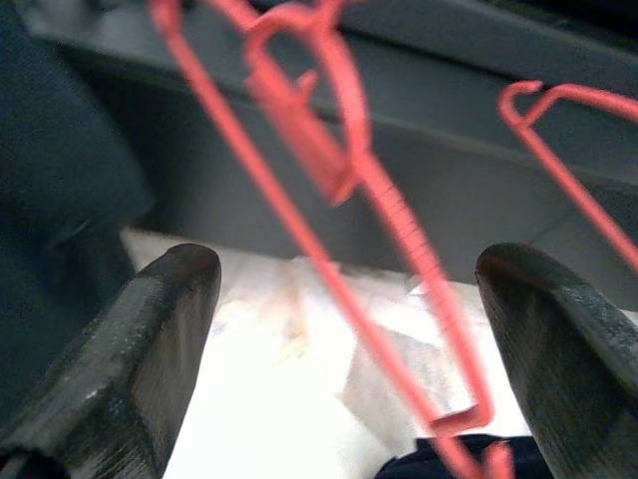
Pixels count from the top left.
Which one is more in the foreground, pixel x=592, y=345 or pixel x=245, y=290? Pixel x=592, y=345 is closer to the camera.
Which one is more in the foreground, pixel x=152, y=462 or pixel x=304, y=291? Pixel x=152, y=462 is closer to the camera.
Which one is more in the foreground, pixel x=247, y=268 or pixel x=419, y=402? Pixel x=419, y=402 is closer to the camera.
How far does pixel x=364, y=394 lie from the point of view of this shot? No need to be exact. Somewhere near 85 cm.
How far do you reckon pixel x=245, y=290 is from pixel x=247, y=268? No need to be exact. 5 cm
